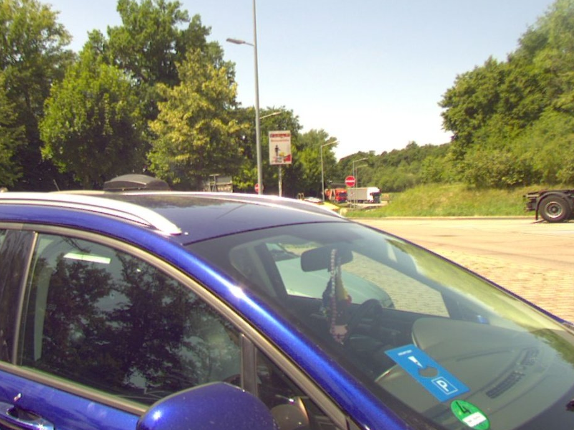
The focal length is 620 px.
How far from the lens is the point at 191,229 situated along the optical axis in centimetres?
254

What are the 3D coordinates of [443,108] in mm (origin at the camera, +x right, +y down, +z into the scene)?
(12171, -8389, 53297)

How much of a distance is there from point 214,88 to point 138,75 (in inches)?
1956

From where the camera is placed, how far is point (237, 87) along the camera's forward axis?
2417 cm

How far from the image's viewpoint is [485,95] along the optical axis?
49.5 metres

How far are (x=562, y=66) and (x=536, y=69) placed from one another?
9.14 ft

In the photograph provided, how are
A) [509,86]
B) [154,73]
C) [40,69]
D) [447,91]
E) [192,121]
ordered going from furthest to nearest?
[154,73] → [447,91] → [509,86] → [40,69] → [192,121]

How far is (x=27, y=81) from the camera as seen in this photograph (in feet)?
141

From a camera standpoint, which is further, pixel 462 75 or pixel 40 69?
pixel 462 75

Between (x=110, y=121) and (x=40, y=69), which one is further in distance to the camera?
(x=40, y=69)

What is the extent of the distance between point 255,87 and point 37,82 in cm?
3080

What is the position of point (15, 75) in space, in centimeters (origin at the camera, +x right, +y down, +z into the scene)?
(-1892, -952, 4066)

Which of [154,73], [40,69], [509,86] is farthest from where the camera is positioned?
[154,73]

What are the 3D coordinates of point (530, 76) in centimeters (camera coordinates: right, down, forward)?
(1805, -1036, 5168)

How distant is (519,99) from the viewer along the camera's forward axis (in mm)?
49274

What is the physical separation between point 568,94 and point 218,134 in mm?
35416

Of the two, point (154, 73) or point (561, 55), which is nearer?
point (561, 55)

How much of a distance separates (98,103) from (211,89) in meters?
12.0

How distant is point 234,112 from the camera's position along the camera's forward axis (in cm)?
2432

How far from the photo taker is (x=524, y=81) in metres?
48.8

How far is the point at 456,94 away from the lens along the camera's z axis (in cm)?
5225

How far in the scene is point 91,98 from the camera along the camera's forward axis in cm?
3316

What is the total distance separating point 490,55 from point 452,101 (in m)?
4.21
